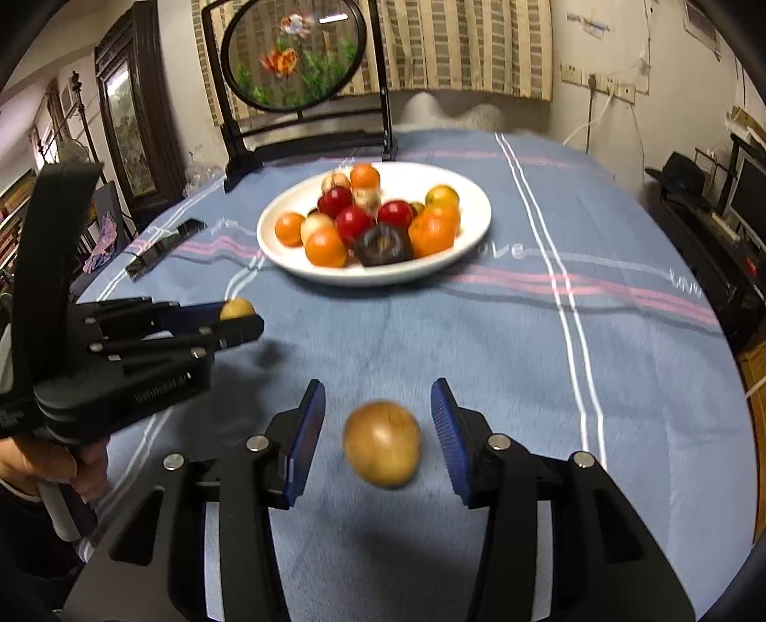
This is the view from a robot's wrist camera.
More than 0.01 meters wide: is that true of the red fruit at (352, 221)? yes
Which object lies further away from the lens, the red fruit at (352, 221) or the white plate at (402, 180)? white plate
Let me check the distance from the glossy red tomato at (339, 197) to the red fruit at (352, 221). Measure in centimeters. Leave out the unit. 6.0
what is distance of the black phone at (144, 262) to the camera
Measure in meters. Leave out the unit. 0.357
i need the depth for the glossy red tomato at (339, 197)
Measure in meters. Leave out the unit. 0.280
